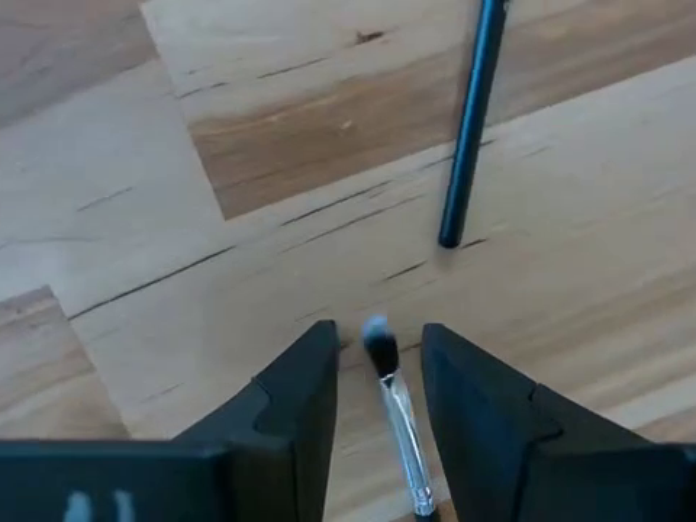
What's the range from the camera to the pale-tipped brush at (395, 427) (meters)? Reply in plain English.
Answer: The estimated depth of the pale-tipped brush at (395, 427) from the camera is 0.109 m.
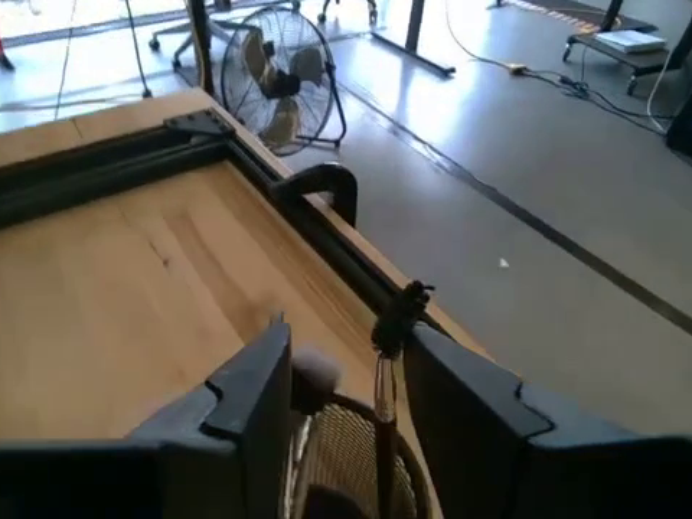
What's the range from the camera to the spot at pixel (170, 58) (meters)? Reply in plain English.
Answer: The estimated depth of the spot at pixel (170, 58) from the camera is 2.654 m.
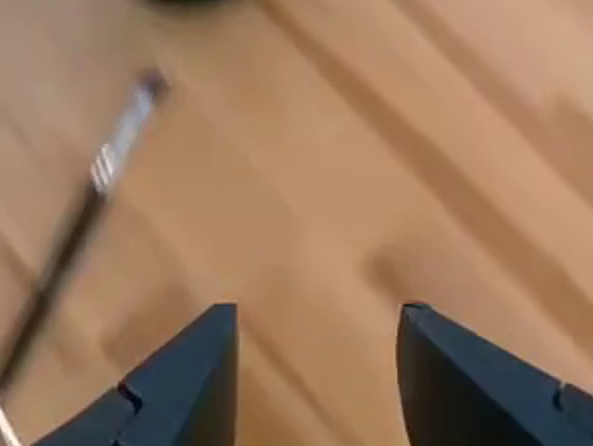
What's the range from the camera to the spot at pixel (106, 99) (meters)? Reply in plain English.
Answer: The estimated depth of the spot at pixel (106, 99) from the camera is 0.251 m.
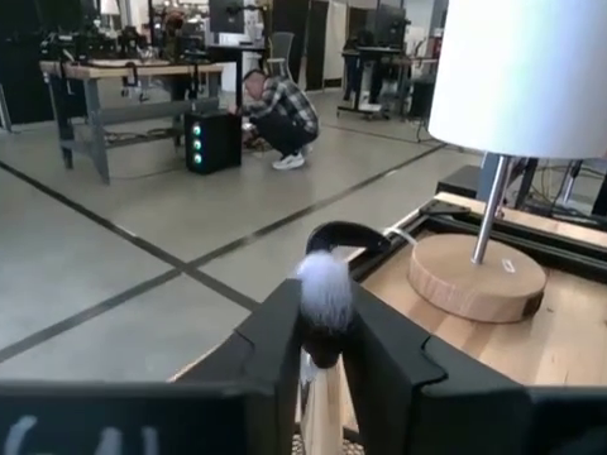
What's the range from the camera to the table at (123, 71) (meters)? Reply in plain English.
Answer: The estimated depth of the table at (123, 71) from the camera is 2.802 m.
